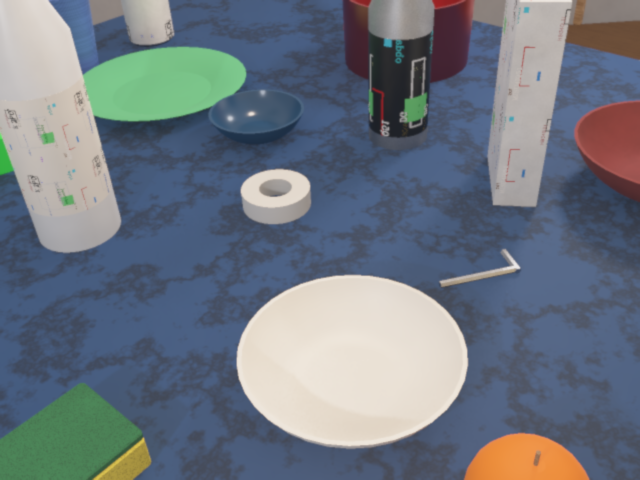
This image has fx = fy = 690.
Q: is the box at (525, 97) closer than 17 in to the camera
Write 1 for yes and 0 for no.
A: 0
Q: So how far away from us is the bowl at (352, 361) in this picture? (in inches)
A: Roughly 19.8 in.
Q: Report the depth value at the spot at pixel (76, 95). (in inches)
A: Roughly 22.1 in.
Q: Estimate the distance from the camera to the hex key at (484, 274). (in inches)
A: Roughly 22.5 in.
